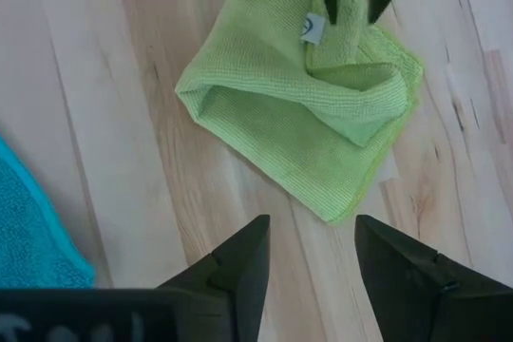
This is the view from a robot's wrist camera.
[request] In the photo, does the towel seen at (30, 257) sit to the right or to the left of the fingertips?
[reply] Left
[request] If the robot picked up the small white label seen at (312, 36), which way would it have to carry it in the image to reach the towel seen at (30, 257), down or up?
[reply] Down
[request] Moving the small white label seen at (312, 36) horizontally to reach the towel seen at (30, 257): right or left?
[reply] Left
